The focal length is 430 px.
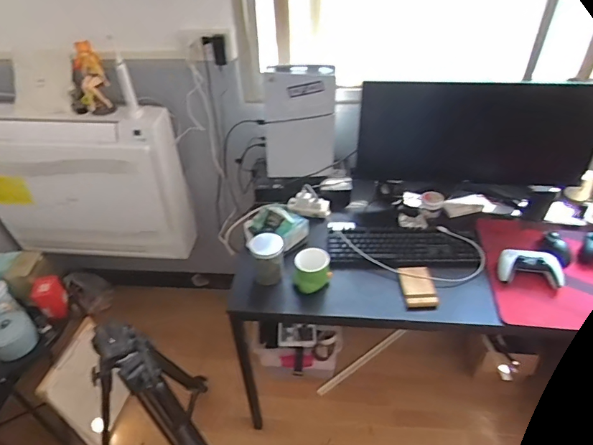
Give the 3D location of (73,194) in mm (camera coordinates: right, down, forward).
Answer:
(-798, -102, 1536)

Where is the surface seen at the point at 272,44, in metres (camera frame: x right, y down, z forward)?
(-0.075, -0.552, 1.333)

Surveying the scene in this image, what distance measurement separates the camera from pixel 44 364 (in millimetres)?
1861

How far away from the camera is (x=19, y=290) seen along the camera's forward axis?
1414mm

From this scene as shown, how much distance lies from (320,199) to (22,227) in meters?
1.193

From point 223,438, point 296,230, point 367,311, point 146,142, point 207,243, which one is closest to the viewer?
point 367,311

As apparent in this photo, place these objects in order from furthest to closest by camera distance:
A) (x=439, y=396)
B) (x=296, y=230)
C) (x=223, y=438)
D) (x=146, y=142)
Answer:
1. (x=439, y=396)
2. (x=223, y=438)
3. (x=146, y=142)
4. (x=296, y=230)

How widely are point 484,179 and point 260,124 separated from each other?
3.057 feet

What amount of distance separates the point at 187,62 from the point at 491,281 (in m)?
1.104

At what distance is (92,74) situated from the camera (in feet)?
4.411

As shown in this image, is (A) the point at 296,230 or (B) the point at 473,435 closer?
(A) the point at 296,230

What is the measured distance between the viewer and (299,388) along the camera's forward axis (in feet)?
5.656

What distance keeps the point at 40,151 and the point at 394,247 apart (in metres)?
1.214

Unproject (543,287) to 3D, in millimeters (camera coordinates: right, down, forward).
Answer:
(681, 179, 1182)

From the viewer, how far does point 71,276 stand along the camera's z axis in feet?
6.737

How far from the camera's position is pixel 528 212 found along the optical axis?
4.584 ft

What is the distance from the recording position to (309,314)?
1.116 metres

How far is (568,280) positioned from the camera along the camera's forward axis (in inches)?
47.12

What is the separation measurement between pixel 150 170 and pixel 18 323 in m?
0.625

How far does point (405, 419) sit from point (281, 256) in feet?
3.132

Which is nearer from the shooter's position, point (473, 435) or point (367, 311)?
point (367, 311)

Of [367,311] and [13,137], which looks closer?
[367,311]

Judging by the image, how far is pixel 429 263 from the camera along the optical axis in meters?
1.234
